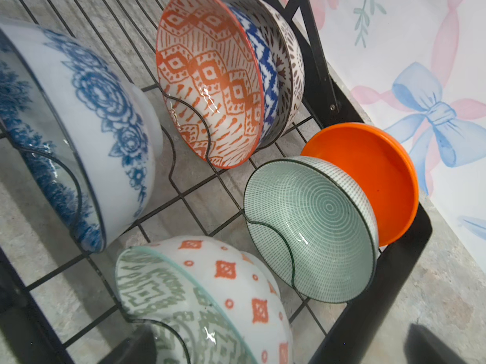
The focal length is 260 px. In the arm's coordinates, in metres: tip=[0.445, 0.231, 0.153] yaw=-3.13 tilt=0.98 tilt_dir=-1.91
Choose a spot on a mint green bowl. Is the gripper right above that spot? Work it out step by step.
Mint green bowl: pixel (308, 211)
Going straight down, the gripper lands at: (260, 337)
Error right in the image ≈ 0.068 m
Error up in the image ≈ 0.083 m
Image right, in the arm's axes = (cos(yaw), sin(yaw)) = (cos(-3.13), sin(-3.13)) = (-1.000, -0.012)
Image up, in the arm's axes = (-sin(yaw), cos(yaw)) = (0.012, -1.000)
Move = error right × image right + error up × image up = 0.068 × (-1.000, -0.012) + 0.083 × (0.012, -1.000) = (-0.067, -0.084) m
New position = tip + move = (0.445, 0.231) + (-0.067, -0.084) = (0.378, 0.147) m
Length of the move = √((-0.067)² + (-0.084)²) = 0.107 m
Lined up (within 0.02 m)? 0.107 ≥ 0.02, so no
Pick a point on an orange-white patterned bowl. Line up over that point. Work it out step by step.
Orange-white patterned bowl: pixel (208, 70)
Going straight down, the gripper lands at: (260, 337)
Error right in the image ≈ -0.025 m
Error up in the image ≈ 0.199 m
Image right, in the arm's axes = (cos(yaw), sin(yaw)) = (cos(-3.13), sin(-3.13)) = (-1.000, -0.012)
Image up, in the arm's axes = (-sin(yaw), cos(yaw)) = (0.012, -1.000)
Move = error right × image right + error up × image up = -0.025 × (-1.000, -0.012) + 0.199 × (0.012, -1.000) = (0.027, -0.199) m
New position = tip + move = (0.445, 0.231) + (0.027, -0.199) = (0.472, 0.032) m
Length of the move = √(0.027² + (-0.199)²) = 0.201 m
Lined up to begin with (within 0.02 m)? 0.201 ≥ 0.02, so no
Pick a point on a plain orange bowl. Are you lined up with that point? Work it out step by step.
Plain orange bowl: pixel (353, 145)
Going straight down, the gripper lands at: (260, 337)
Error right in the image ≈ 0.098 m
Error up in the image ≈ 0.135 m
Image right, in the arm's axes = (cos(yaw), sin(yaw)) = (cos(-3.13), sin(-3.13)) = (-1.000, -0.012)
Image up, in the arm's axes = (-sin(yaw), cos(yaw)) = (0.012, -1.000)
Move = error right × image right + error up × image up = 0.098 × (-1.000, -0.012) + 0.135 × (0.012, -1.000) = (-0.096, -0.136) m
New position = tip + move = (0.445, 0.231) + (-0.096, -0.136) = (0.349, 0.095) m
Length of the move = √((-0.096)² + (-0.136)²) = 0.166 m
Lined up (within 0.02 m)? 0.166 ≥ 0.02, so no
